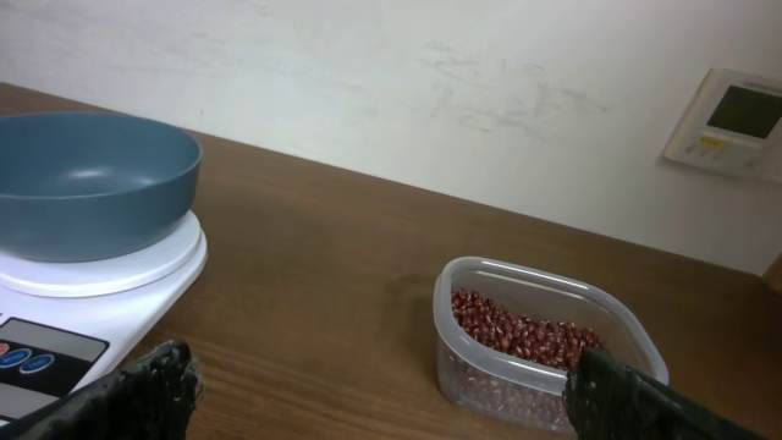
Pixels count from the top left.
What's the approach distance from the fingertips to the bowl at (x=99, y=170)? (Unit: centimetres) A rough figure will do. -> 28
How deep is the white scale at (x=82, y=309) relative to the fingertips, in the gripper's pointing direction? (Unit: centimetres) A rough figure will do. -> 14
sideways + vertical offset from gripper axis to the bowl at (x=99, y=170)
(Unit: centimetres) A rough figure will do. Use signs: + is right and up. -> -27, -4
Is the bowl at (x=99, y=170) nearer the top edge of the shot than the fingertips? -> yes
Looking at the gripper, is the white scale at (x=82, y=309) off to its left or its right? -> left
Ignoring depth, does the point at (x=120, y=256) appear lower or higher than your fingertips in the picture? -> higher
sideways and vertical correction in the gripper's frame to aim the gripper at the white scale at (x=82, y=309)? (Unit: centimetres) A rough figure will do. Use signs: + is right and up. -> -21, -10
